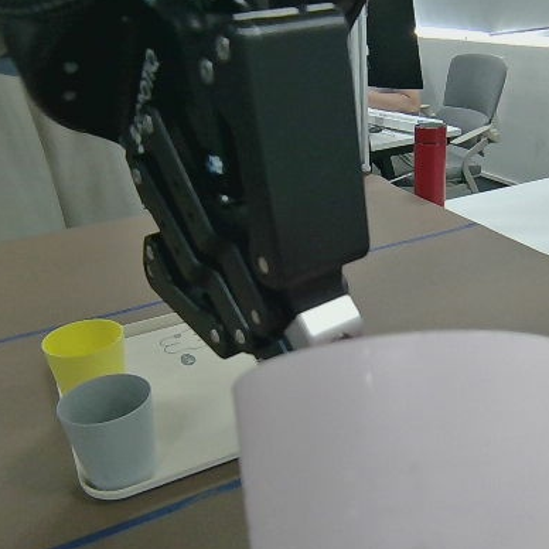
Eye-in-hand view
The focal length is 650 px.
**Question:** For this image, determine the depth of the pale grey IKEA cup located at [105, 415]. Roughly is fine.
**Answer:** I'd estimate 0.60 m.

